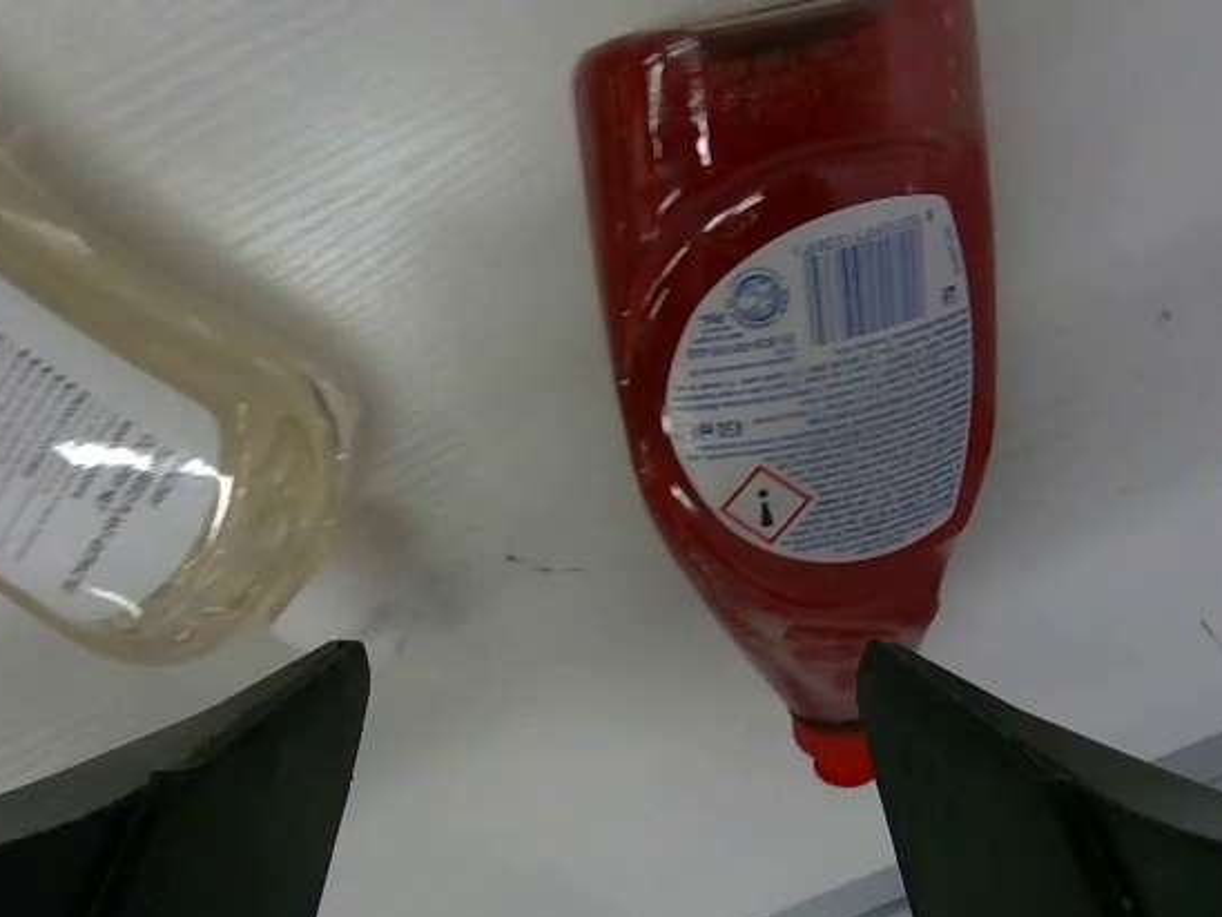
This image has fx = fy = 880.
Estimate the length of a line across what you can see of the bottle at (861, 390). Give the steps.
Actual size: about 8.7 cm
Edge pixels: (624, 414), (992, 378)
Size in the image = sqrt((992 - 624)^2 + (414 - 378)^2) = 370 px
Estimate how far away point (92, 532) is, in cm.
19.6
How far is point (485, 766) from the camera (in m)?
0.294
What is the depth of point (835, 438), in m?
0.201
